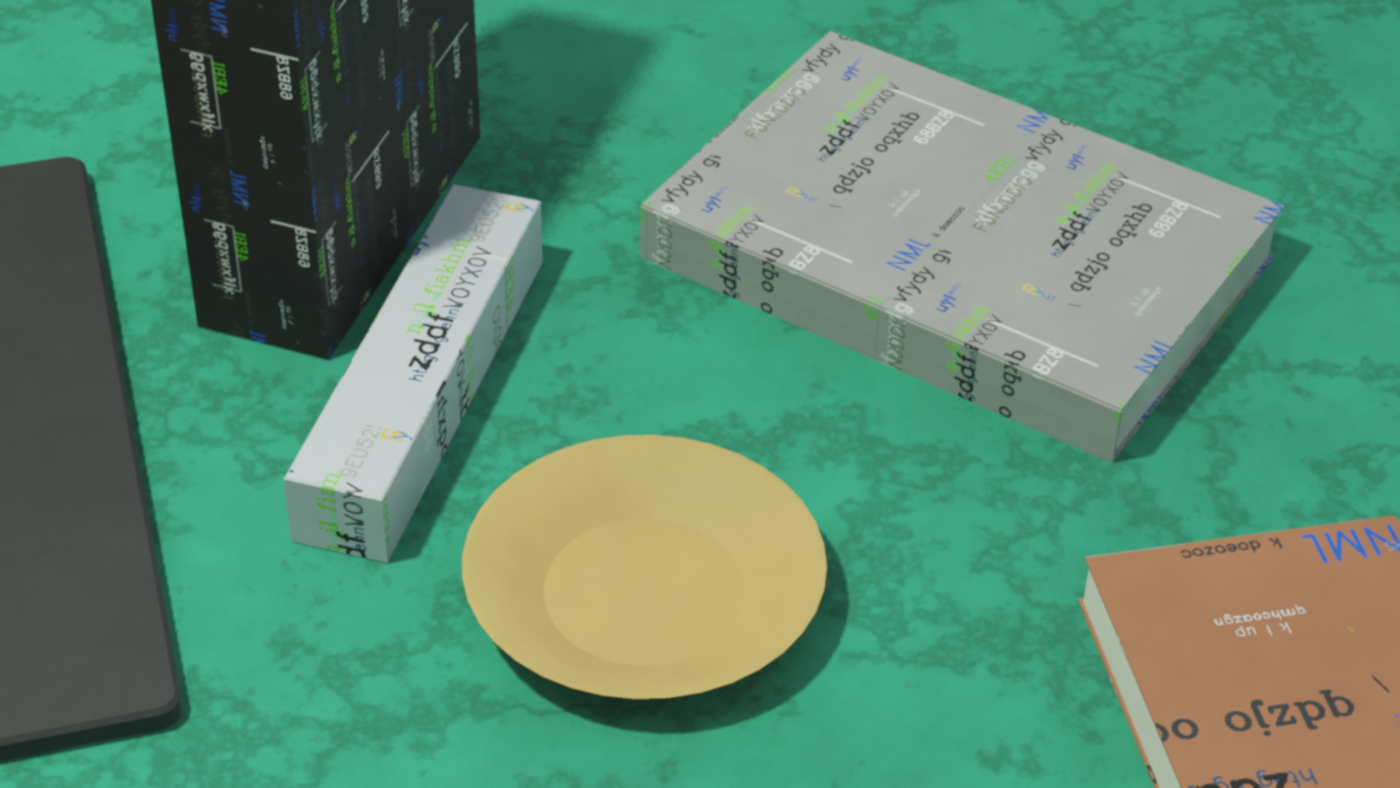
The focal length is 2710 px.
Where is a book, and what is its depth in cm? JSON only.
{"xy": [964, 240], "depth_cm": 118.5}
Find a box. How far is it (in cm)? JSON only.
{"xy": [414, 375], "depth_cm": 110.5}
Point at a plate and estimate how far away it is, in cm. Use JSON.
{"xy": [644, 566], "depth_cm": 107.3}
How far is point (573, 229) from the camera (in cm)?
123.4
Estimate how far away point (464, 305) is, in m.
1.138
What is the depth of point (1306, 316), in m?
1.198
